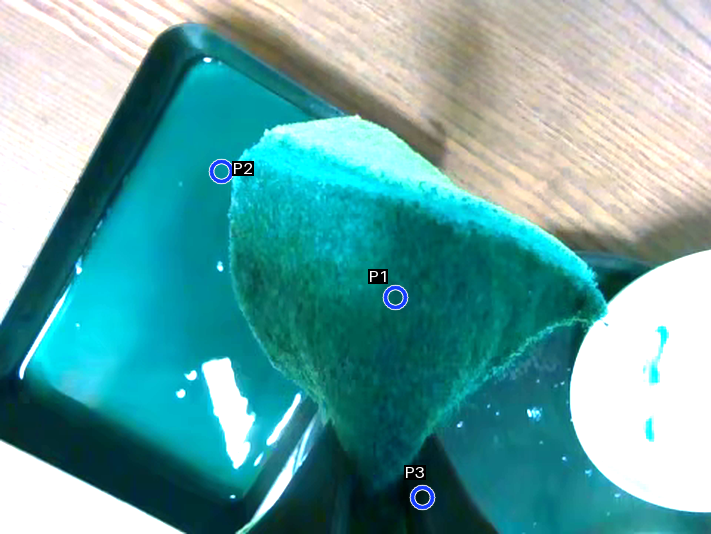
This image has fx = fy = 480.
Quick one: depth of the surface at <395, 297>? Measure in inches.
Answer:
Looks like 2.7 inches.
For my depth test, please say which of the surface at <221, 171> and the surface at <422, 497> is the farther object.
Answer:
The surface at <221, 171> is the farther one.
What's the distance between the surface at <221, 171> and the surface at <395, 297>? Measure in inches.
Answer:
Looks like 10.8 inches.
